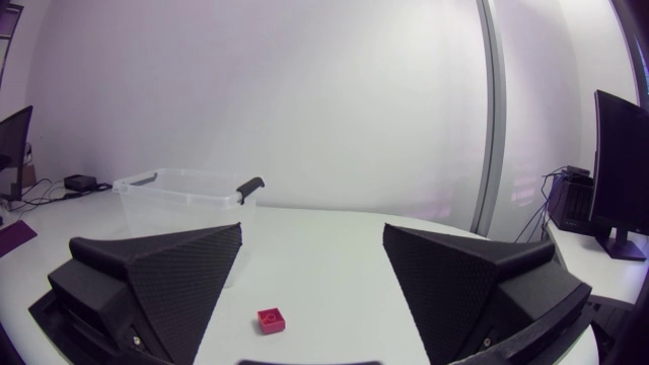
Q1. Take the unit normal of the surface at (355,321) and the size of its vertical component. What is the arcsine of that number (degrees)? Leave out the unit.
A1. 90

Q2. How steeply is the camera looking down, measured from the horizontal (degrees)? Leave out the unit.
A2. 13

